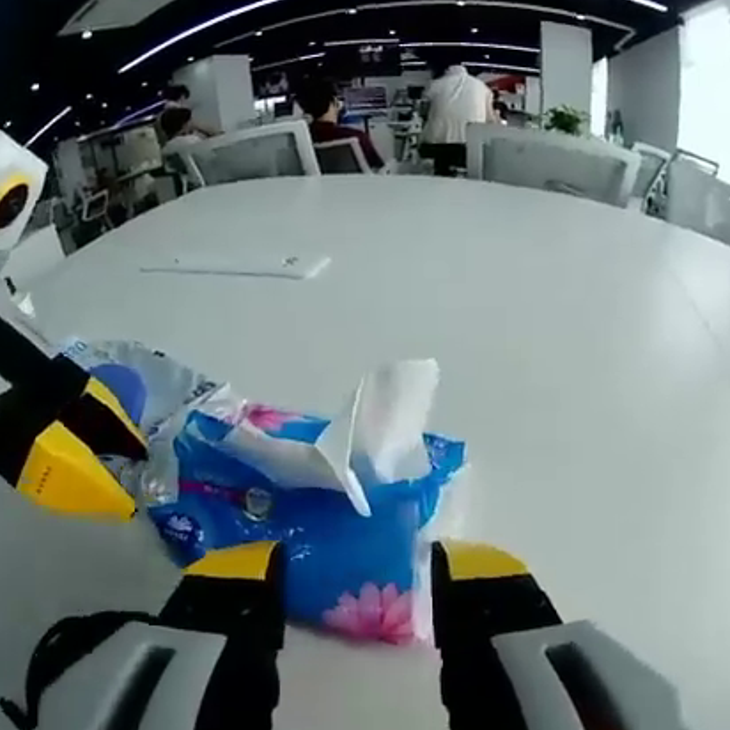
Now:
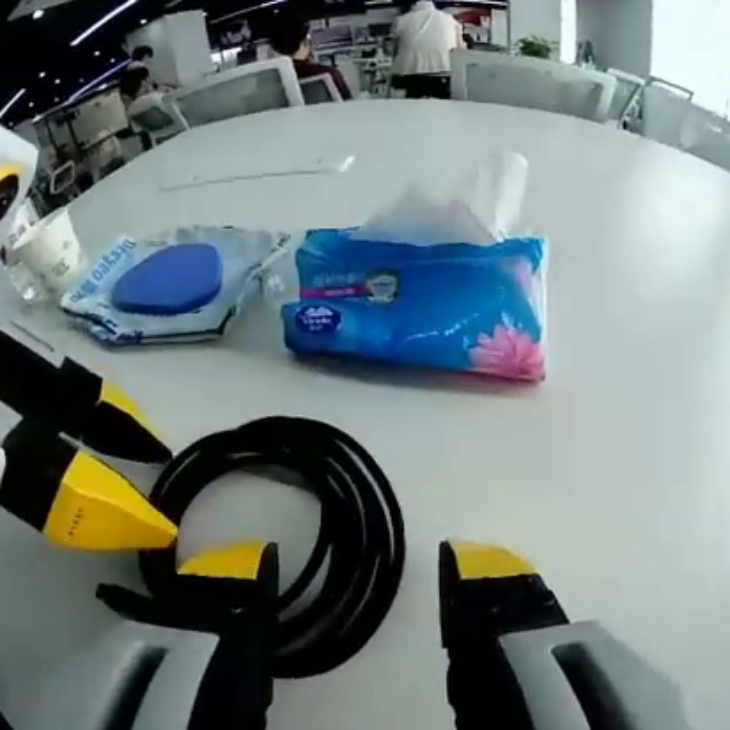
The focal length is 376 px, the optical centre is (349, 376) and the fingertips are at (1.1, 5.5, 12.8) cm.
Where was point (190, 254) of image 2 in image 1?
[123, 377]
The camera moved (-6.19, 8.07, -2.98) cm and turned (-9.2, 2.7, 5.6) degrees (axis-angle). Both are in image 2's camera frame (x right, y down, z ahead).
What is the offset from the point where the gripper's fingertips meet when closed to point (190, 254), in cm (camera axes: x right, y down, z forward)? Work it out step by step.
Match in image 1: (123, 377)
Lens distortion: too large to triangulate
Depth: about 28.3 cm
Right of the camera: about -13.3 cm
Down from the camera: about -10.3 cm
Offset = (right, down, depth) - fingertips = (-13.3, -10.3, 28.3) - (1.1, 5.5, 12.8) = (-14.4, -15.8, 15.5) cm
Between the fingers? no
